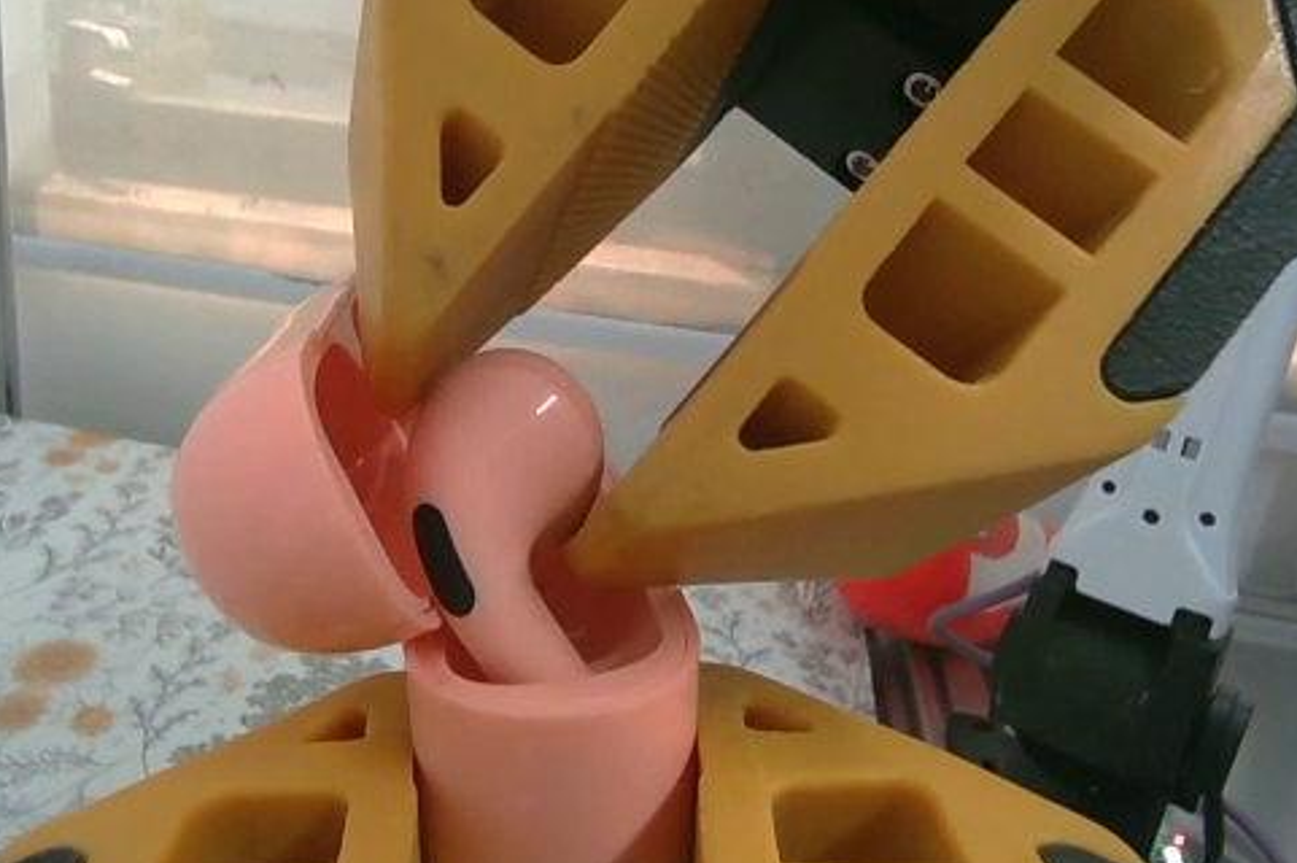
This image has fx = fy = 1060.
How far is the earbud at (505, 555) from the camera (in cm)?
7.4
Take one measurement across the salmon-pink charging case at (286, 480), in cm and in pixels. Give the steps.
Actual size ≈ 1.6 cm
Edges: (175, 501), (402, 459)
Apparent size = √((402 - 175)² + (501 - 459)²) = 231 px
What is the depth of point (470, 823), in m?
0.070
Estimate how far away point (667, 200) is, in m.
0.792
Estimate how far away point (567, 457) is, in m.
0.077
